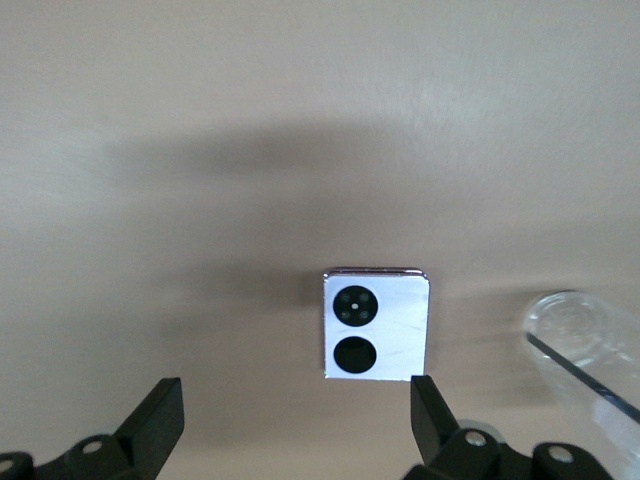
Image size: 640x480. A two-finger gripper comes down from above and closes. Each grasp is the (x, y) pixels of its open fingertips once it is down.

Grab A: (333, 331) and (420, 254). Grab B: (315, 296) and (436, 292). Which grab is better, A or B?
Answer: B

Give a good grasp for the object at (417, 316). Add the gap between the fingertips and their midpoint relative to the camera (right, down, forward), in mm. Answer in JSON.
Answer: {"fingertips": [[315, 322], [435, 326]], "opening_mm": 90, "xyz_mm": [40, 62, 293]}

